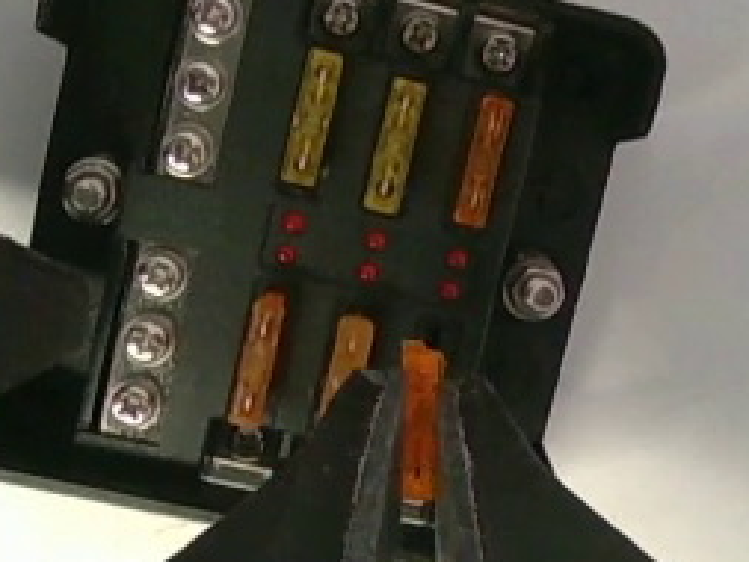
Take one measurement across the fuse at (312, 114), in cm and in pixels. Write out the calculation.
True size ≈ 1.9 cm
Edge pixels: (297, 186), (326, 53)
Size in pixels = √((326 - 297)² + (186 - 53)²) = 136 px
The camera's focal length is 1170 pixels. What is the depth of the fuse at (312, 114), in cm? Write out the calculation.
Depth = focal length · true size / size in pixels = 1170 · 1.9 / 136 = 16.3 cm
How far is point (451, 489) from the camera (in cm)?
10.5
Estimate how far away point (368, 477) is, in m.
0.104
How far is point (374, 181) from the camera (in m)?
0.169
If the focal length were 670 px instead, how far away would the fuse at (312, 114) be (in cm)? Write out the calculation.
Depth = focal length · true size / size in pixels = 670 · 1.9 / 136 = 9.4 cm
